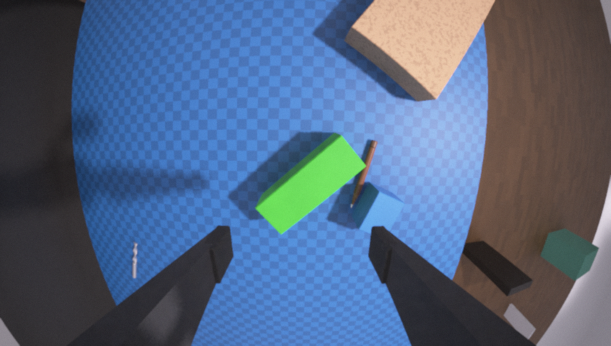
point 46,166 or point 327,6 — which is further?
point 46,166

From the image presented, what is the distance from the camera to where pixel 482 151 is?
27.6 centimetres

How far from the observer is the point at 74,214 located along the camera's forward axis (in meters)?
0.340

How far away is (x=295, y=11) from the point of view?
23.7 cm

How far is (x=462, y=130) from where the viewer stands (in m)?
0.270

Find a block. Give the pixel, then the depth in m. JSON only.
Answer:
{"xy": [309, 183], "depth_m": 0.232}

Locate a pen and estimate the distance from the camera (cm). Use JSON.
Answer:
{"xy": [364, 171], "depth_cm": 27.2}

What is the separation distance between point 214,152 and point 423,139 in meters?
0.261

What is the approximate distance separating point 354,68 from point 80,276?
67.9cm

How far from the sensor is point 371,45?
213 mm

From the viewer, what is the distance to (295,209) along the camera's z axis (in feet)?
0.779

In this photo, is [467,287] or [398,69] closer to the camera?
[398,69]

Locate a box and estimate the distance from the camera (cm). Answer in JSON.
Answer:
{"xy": [418, 40], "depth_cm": 20.2}

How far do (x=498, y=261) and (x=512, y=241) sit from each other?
1.944 ft

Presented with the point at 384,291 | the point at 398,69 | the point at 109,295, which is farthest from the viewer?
the point at 109,295

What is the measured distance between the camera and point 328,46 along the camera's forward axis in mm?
248

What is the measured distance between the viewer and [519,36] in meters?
1.034

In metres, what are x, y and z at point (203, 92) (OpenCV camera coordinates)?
(-0.123, -0.097, 0.257)

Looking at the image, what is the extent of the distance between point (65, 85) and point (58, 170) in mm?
178

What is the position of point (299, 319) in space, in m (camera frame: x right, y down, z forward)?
(-0.010, 0.238, 0.334)
